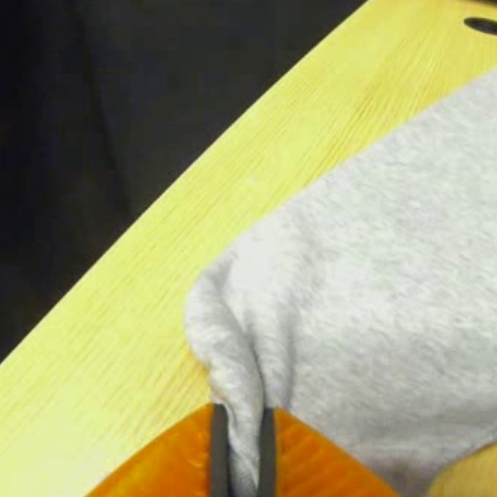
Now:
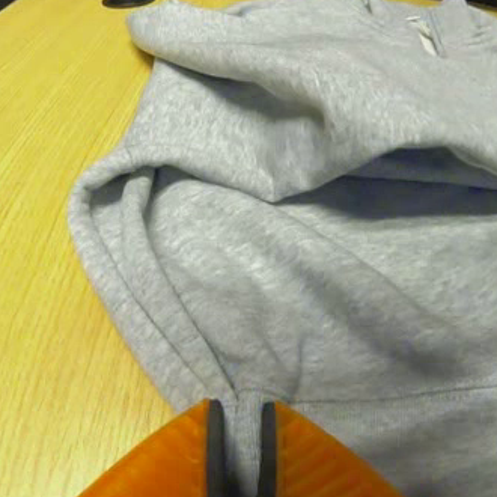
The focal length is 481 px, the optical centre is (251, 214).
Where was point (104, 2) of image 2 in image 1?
[466, 23]
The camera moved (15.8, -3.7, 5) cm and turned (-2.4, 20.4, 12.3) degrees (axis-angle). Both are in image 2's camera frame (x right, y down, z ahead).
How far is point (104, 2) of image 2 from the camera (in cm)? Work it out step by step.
Same point in image 1: (466, 23)
Lens distortion: too large to triangulate
Depth by eye: about 43.0 cm
